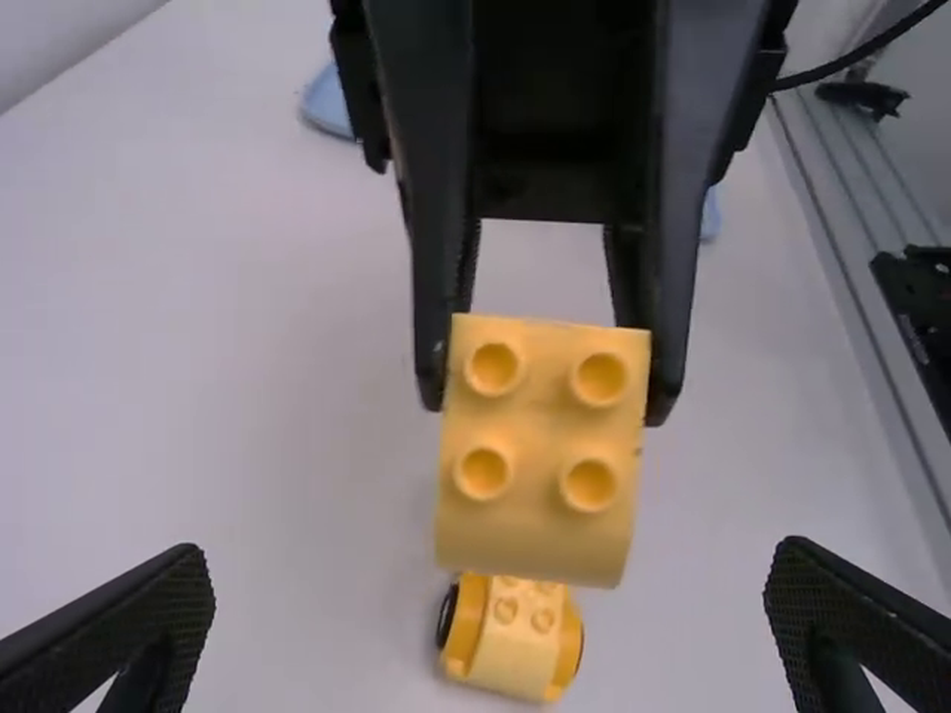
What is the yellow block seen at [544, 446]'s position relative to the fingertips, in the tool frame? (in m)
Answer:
Right 0.008 m, up 0.022 m and forward 0.005 m.
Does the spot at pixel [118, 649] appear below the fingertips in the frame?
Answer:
Yes.
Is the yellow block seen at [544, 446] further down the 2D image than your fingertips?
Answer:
No.
